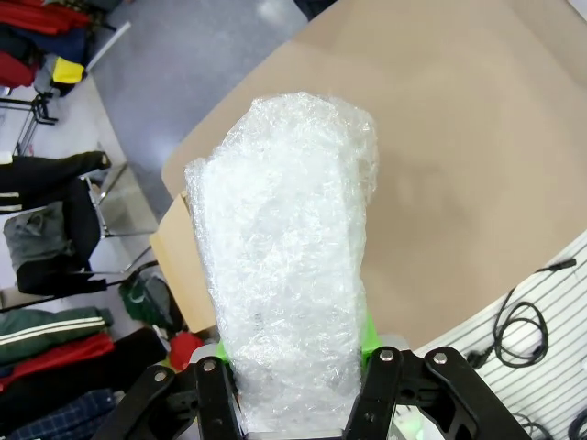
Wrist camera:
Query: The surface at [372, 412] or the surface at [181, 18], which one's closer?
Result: It's the surface at [372, 412].
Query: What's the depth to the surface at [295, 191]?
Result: 0.101m.
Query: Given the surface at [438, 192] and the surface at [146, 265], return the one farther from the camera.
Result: The surface at [146, 265] is further away.
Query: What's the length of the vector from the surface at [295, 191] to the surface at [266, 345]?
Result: Roughly 0.052m in a straight line.
